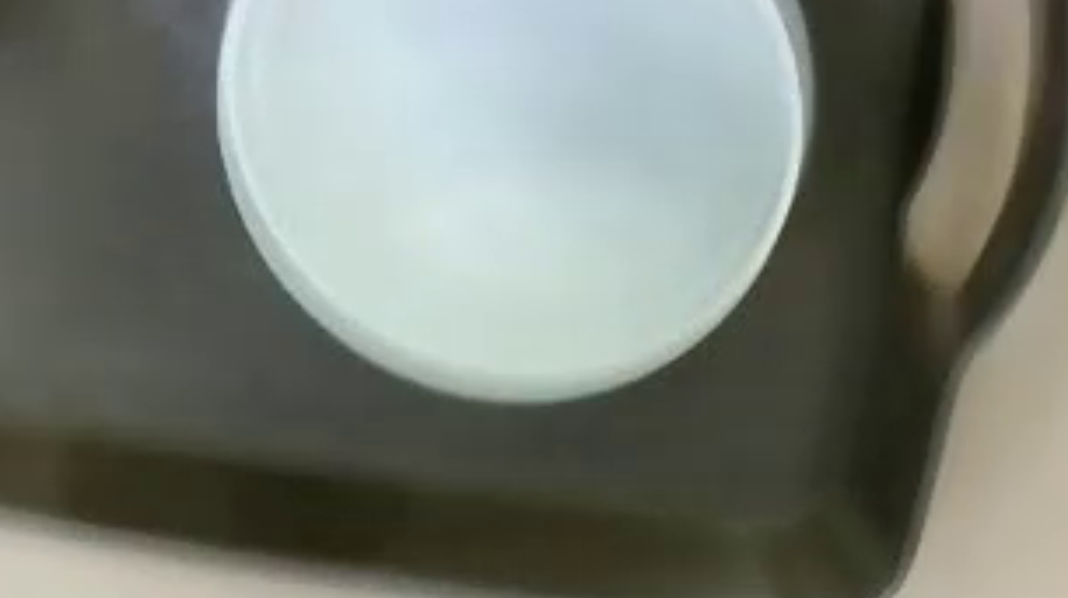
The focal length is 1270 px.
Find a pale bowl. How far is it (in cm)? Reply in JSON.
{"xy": [516, 99], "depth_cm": 24.7}
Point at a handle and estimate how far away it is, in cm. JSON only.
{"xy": [978, 134], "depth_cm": 27.0}
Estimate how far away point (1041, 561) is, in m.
0.340
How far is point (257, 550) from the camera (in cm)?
33.7
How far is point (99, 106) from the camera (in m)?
0.301
